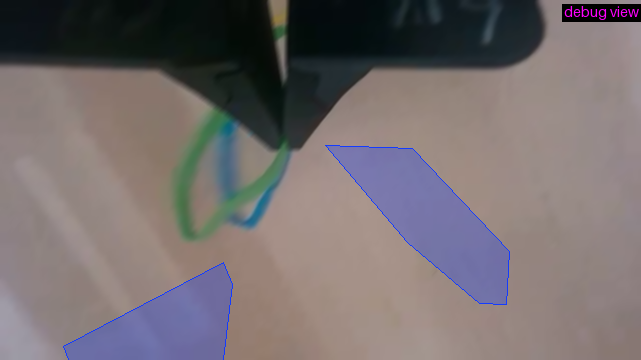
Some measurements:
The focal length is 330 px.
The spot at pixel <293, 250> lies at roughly 0.169 m from the camera.
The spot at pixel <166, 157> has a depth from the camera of 0.157 m.
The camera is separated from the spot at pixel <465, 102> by 0.150 m.
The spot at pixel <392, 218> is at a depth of 0.164 m.
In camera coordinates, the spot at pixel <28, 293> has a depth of 0.176 m.
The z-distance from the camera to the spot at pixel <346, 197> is 0.162 m.
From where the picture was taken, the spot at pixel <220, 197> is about 0.162 m away.
